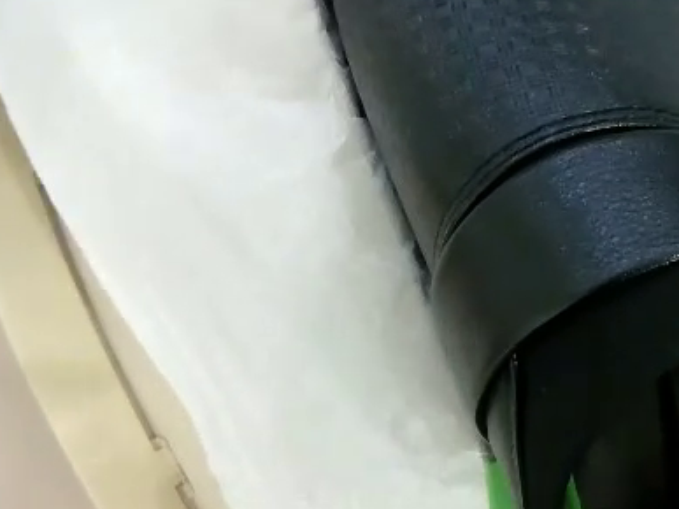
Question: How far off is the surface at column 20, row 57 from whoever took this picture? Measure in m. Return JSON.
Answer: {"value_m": 0.184}

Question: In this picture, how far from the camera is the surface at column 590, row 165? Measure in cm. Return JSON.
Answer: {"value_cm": 9.0}

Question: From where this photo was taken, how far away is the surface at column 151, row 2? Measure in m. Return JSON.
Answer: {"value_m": 0.155}

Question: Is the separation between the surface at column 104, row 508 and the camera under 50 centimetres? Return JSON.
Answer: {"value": true}

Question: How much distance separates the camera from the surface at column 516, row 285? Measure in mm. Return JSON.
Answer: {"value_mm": 91}

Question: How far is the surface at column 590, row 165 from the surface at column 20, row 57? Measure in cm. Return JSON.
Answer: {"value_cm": 17.8}

